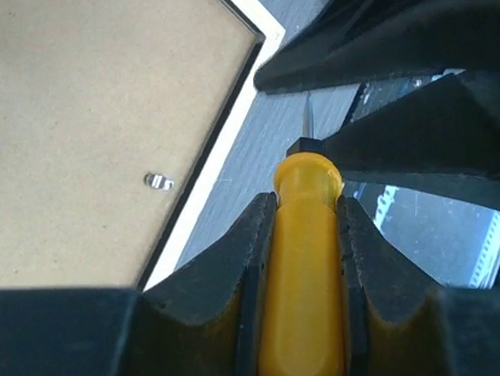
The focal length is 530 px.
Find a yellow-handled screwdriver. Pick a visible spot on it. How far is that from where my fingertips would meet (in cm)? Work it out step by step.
Where the fingertips would meet: at (302, 203), depth: about 14.9 cm
Yellow-handled screwdriver: at (316, 358), depth: about 4.8 cm
Forward = object depth - fingertip depth = 4.8 - 14.9 = -10.1 cm
Right of the fingertips: about 0.3 cm
Down from the fingertips: about 0.2 cm
Total distance = sqrt(forward^2 + right^2 + down^2) = sqrt((-10.1)^2 + 0.3^2 + 0.2^2) = 10.1 cm
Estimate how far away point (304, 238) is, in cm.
10.5
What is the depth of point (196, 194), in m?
0.354
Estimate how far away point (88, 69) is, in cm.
28.7
